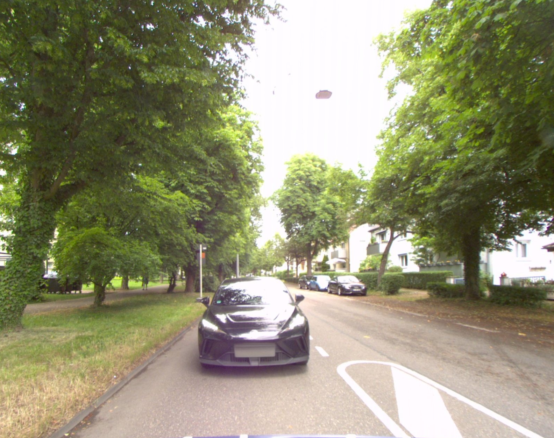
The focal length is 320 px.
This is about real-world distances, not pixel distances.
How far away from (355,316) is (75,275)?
9.75 meters

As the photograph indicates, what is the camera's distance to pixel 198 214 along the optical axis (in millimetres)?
16807

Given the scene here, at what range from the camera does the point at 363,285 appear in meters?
21.4

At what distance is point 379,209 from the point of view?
1413 cm

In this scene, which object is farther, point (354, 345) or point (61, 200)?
point (354, 345)

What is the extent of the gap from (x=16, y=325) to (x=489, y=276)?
25577mm

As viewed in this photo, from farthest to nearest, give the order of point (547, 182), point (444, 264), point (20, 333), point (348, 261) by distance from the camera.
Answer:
point (348, 261), point (444, 264), point (547, 182), point (20, 333)

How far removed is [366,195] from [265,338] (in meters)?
12.5

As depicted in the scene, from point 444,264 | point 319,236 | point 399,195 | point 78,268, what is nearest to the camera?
point 78,268

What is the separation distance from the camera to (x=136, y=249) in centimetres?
1112

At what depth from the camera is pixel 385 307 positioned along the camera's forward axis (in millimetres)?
14769

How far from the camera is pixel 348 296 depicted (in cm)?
2172

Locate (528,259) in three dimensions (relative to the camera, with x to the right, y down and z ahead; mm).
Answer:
(16767, 2947, 23195)

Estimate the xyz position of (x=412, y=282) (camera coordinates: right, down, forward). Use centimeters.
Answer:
(1078, 523, 2647)

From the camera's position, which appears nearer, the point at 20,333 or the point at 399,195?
the point at 20,333

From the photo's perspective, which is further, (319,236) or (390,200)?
(319,236)

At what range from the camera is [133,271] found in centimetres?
969

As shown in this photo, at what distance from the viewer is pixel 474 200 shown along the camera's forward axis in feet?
39.1

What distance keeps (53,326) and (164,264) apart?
5599 millimetres

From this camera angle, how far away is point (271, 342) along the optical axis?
14.6 ft

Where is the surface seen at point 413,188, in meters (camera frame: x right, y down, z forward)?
(5.69, -1.13, 14.62)

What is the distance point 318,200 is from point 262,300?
32502mm

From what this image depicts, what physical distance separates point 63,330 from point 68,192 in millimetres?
3596
